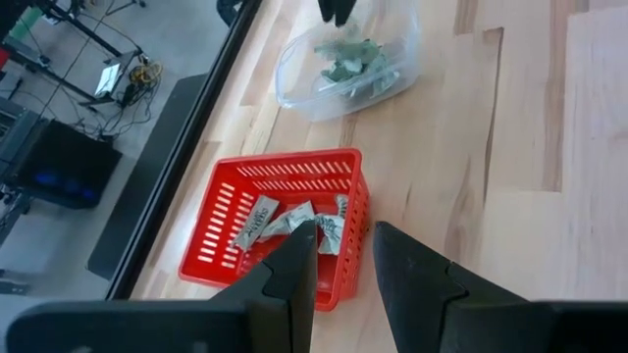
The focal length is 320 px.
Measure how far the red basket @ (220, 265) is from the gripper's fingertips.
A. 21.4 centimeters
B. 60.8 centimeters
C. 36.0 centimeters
A. 21.4 centimeters
